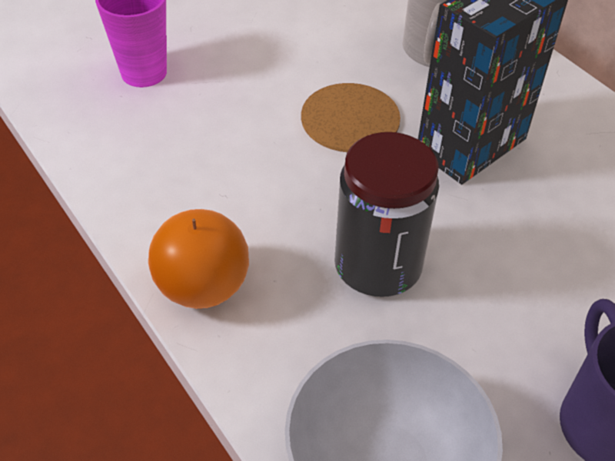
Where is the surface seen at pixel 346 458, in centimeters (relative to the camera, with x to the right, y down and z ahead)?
(2.8, 16.2, 57.8)

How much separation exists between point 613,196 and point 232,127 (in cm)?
36.6

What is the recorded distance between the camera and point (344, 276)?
0.672 metres

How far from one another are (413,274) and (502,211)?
130mm

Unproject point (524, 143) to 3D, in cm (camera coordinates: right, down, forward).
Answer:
(21.2, -8.5, 79.5)

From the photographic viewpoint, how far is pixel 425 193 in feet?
1.931

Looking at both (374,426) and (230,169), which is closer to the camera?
(374,426)

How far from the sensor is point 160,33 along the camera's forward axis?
31.44 inches

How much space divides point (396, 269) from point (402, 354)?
0.077 metres

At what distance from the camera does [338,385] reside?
591mm

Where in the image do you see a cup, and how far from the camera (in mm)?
(137, 38), 786 mm

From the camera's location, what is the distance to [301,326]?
2.145 feet

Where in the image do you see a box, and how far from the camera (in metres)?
(486, 79), 0.661 metres

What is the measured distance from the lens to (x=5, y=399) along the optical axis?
1441 millimetres

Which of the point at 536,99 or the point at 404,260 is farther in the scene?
the point at 536,99

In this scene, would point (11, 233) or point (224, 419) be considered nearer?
point (224, 419)

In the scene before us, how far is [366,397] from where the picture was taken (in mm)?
600

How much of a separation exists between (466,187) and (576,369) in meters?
0.202

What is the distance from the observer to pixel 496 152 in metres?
0.767
